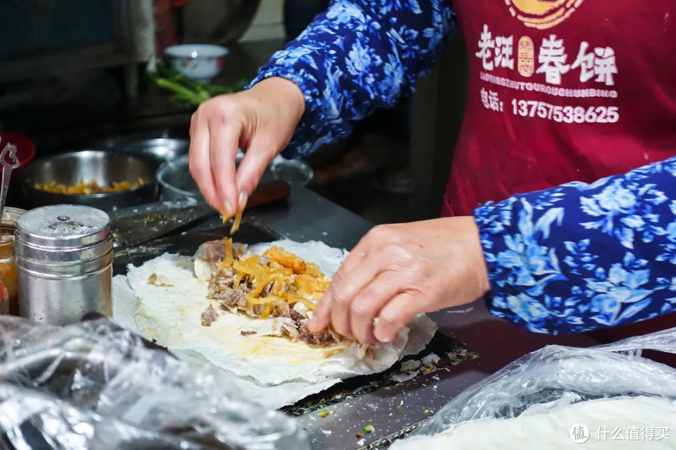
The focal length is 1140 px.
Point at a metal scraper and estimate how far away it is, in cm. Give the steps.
Pixel: (180, 214)
Endpoints: (112, 230), (290, 189)
Apparent size = √((290 − 112)² + (230 − 189)²) = 183 px
Real size ≈ 18.9 cm
Distance from the camera = focal length × real size / apparent size = 1140 × 18.9 / 183 = 117.7 cm
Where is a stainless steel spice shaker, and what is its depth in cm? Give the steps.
Pixel: (64, 264)
Endpoints: (61, 324), (67, 204)
Apparent size = √((67 − 61)² + (324 − 204)²) = 120 px
Real size ≈ 9.1 cm
Distance from the camera = focal length × real size / apparent size = 1140 × 9.1 / 120 = 86.5 cm
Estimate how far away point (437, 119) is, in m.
1.815
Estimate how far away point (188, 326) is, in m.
1.005
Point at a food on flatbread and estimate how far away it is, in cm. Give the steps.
Pixel: (265, 290)
Endpoints: (196, 256), (370, 348)
Apparent size = √((370 − 196)² + (348 − 256)²) = 197 px
Real size ≈ 18.1 cm
Distance from the camera = focal length × real size / apparent size = 1140 × 18.1 / 197 = 104.7 cm
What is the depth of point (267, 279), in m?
1.030
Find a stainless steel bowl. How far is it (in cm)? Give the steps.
Pixel: (189, 189)
Endpoints: (158, 182), (311, 170)
Apparent size = √((311 − 158)² + (182 − 170)²) = 153 px
Real size ≈ 19.3 cm
Distance from the camera = focal length × real size / apparent size = 1140 × 19.3 / 153 = 143.8 cm
